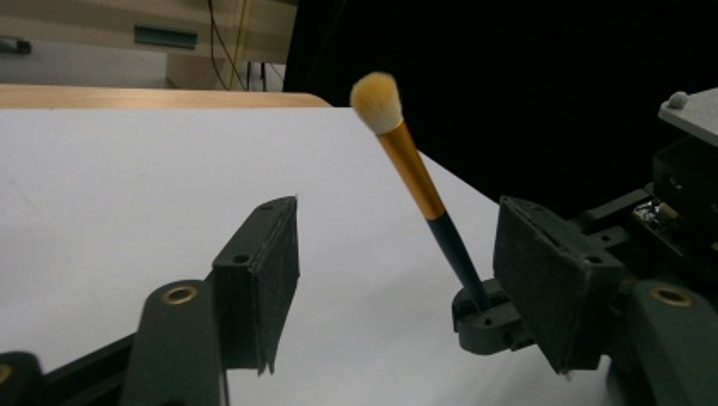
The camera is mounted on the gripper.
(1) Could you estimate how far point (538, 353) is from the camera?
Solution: around 10.8 in
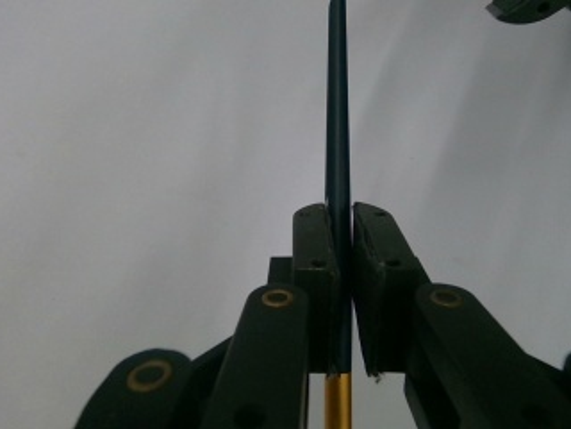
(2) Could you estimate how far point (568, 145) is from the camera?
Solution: around 7.3 in
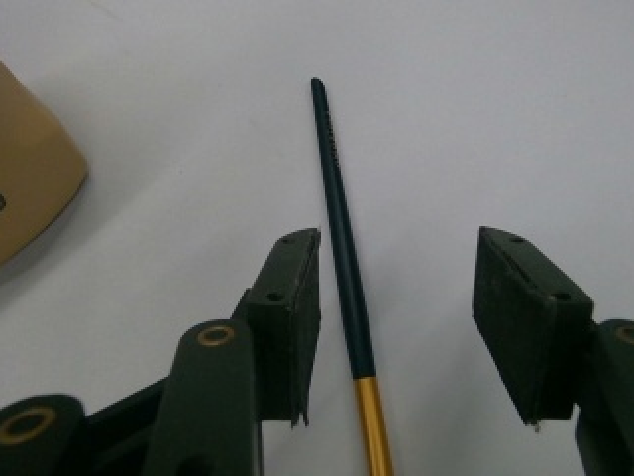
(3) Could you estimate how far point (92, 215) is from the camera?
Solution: around 6.4 in
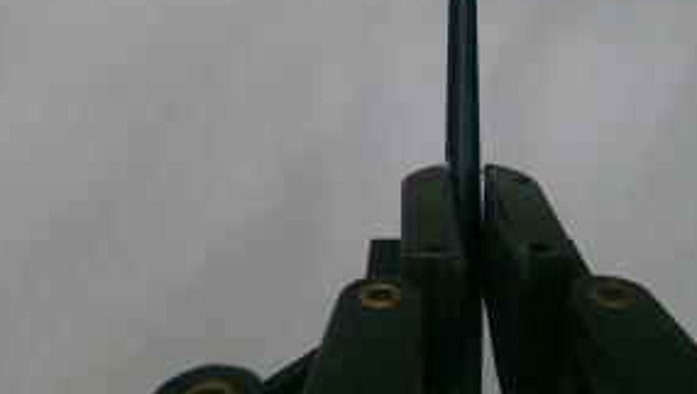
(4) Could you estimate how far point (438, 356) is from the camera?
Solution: around 3.0 in
